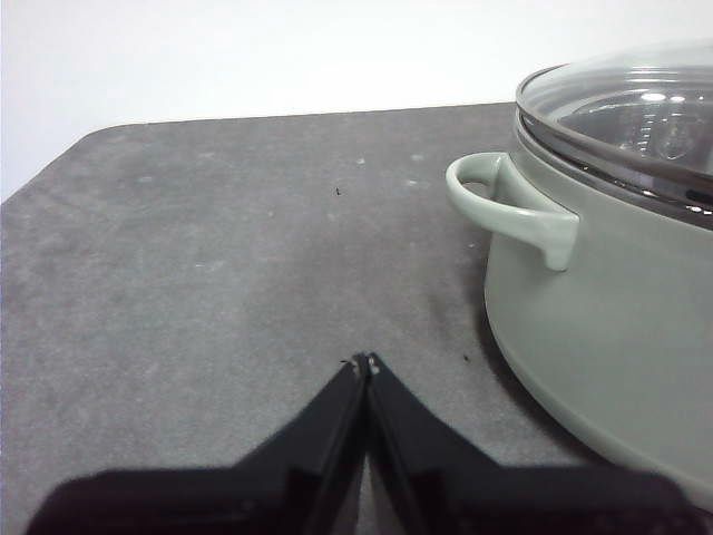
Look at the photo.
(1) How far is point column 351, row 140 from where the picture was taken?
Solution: 0.635 meters
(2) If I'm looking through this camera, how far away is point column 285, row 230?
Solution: 0.447 meters
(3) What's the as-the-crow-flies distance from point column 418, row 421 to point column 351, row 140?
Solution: 0.574 meters
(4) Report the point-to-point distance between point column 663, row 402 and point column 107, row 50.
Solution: 0.742 meters
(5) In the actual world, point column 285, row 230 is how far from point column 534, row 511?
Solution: 0.408 meters
